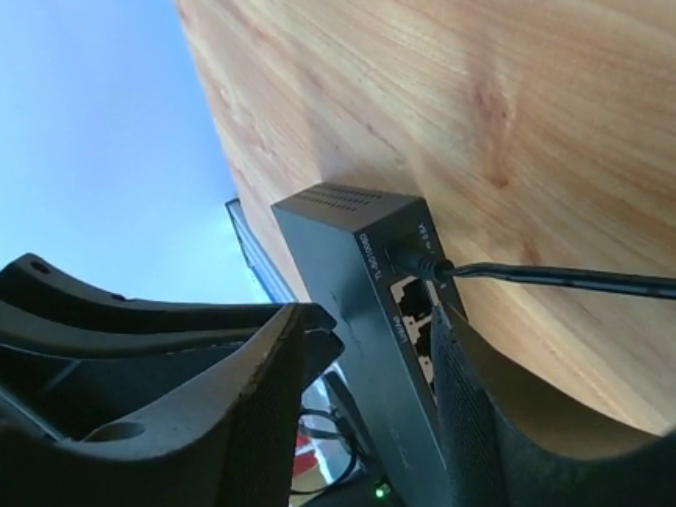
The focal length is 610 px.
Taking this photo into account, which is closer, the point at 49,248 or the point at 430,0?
the point at 430,0

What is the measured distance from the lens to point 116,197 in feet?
1.718

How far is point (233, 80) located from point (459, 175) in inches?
8.68

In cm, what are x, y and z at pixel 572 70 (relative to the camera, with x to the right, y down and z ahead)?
(4.0, -3.1, 10.0)

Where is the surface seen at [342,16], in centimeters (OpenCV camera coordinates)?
(0.1, -6.9, 17.4)

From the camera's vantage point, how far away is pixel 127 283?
587mm

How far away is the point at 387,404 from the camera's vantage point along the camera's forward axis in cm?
23.6

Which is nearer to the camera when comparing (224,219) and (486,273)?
(486,273)

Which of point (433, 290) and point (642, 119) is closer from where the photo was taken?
point (642, 119)

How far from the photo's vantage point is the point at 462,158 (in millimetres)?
147

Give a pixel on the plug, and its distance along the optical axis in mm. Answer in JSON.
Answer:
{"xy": [426, 265], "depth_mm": 172}

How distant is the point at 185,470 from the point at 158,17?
1.464 ft

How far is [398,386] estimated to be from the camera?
0.208 metres

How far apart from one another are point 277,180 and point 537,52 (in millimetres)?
258

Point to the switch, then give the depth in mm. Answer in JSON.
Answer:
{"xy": [381, 301], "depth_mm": 181}

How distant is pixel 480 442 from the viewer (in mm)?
76

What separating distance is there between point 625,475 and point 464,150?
0.113 meters

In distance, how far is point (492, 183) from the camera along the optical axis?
0.140 metres

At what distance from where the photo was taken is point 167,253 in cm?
58.9
